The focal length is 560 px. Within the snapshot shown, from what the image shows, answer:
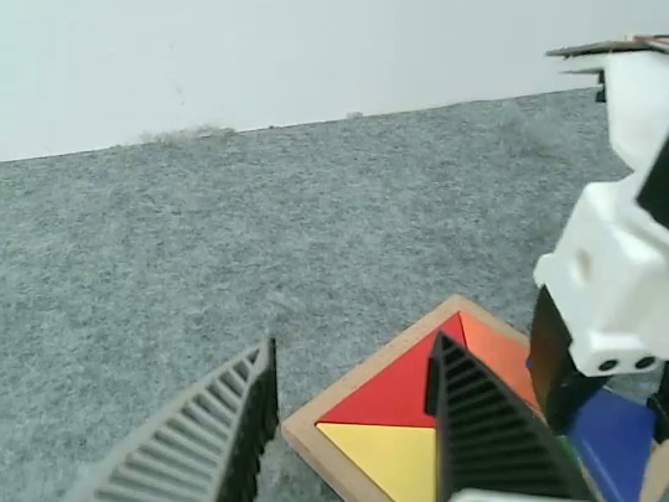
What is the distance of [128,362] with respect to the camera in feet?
0.840

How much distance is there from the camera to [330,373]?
253 millimetres

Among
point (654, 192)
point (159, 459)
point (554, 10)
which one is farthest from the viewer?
point (554, 10)

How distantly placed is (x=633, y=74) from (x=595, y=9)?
354 mm

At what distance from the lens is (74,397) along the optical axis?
0.791 feet

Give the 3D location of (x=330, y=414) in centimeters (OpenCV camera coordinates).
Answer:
(-0.2, 6.7, 22.9)

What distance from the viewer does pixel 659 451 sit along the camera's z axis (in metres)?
0.221

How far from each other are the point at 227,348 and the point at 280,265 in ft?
0.209

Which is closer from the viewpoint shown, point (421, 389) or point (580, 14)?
point (421, 389)

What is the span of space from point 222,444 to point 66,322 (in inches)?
8.48

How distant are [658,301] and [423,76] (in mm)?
342

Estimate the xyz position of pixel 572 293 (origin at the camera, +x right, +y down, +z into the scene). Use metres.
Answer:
(0.075, 0.013, 0.177)

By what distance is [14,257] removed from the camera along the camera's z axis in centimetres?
31.4

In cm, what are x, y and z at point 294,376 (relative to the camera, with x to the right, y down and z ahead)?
(-1.8, 5.6, 25.1)

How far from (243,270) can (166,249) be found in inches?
1.95

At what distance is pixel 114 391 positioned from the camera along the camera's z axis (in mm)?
244

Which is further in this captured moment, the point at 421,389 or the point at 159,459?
the point at 421,389

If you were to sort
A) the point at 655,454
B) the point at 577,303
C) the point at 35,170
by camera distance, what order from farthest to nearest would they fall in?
the point at 35,170, the point at 655,454, the point at 577,303

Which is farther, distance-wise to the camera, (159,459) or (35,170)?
(35,170)

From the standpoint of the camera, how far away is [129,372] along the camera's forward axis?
25.2 centimetres

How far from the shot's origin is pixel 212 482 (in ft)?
0.274

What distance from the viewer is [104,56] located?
379 mm
